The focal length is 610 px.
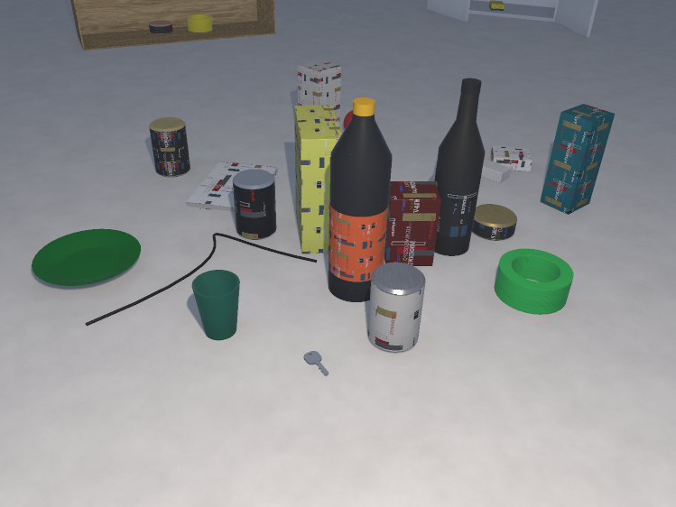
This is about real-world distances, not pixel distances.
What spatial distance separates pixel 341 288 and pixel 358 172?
203 millimetres

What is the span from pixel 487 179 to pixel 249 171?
0.548 meters

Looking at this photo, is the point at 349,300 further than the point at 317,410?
Yes

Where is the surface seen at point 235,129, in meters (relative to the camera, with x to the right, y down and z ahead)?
(-0.260, -0.314, 1.539)

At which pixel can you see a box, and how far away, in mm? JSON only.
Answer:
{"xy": [495, 171], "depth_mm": 1320}

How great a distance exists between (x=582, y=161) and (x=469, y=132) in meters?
0.311

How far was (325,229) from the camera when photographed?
1.048 m

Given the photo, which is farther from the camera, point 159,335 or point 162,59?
point 162,59

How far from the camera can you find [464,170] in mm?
986

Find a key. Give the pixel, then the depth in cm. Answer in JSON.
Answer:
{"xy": [315, 360], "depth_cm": 84.4}

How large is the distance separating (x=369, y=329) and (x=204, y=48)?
63.82 inches

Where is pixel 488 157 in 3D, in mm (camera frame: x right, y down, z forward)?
(355, -226, 1435)

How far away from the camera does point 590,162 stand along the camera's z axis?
3.852ft

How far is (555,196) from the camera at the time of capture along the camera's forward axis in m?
1.221

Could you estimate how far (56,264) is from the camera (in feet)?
3.330

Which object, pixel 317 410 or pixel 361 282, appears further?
pixel 361 282

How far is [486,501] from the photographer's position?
2.202 ft

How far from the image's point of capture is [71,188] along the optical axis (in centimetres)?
125.1

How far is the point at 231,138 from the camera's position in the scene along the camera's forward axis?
1.491 m
